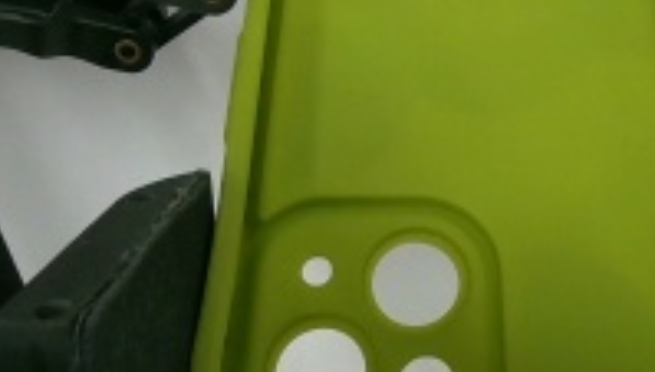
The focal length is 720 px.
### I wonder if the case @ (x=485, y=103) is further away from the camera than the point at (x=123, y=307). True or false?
True.

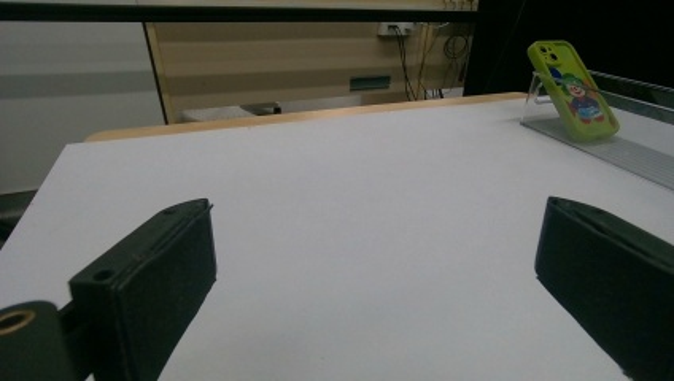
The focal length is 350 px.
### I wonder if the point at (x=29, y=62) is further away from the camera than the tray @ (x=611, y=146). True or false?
True.

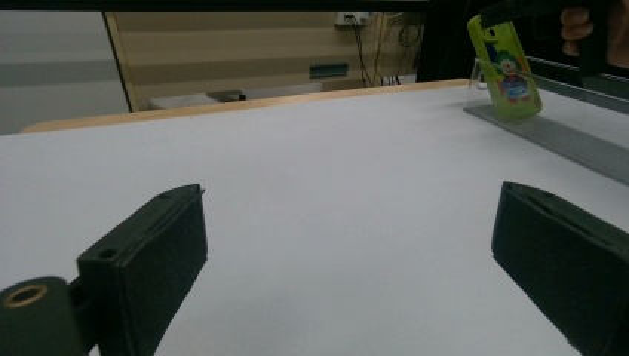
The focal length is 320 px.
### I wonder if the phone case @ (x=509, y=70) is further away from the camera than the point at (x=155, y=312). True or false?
True.

